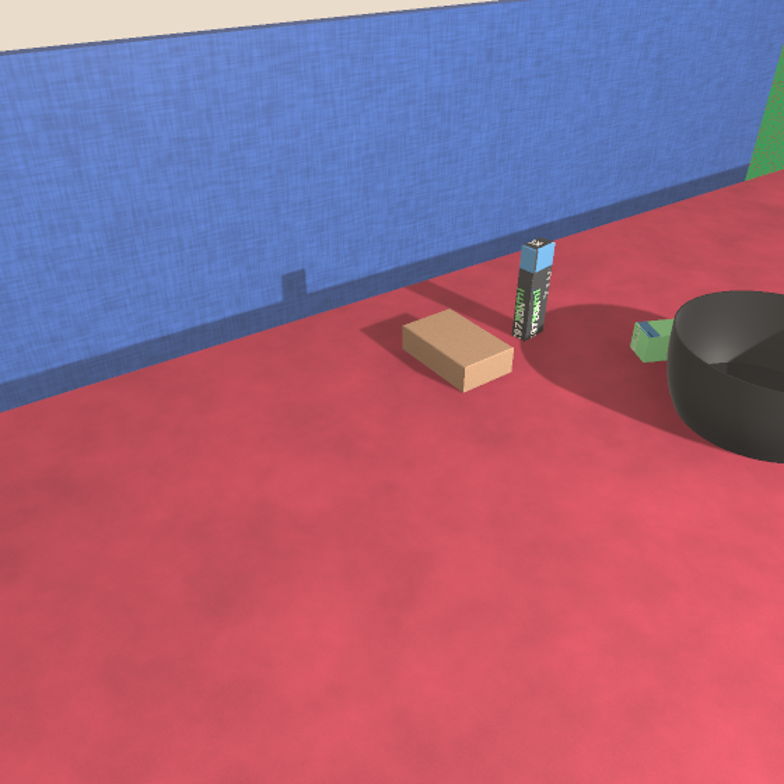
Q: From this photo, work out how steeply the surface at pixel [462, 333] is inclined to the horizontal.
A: 0 degrees
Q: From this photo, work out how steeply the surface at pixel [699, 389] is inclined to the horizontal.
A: 85 degrees
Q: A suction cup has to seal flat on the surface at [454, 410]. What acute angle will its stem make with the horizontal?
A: 90 degrees
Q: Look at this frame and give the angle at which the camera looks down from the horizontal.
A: 35 degrees
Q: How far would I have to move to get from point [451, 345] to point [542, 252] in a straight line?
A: 10.7 cm
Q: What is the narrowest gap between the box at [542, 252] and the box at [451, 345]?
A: 4.1 cm
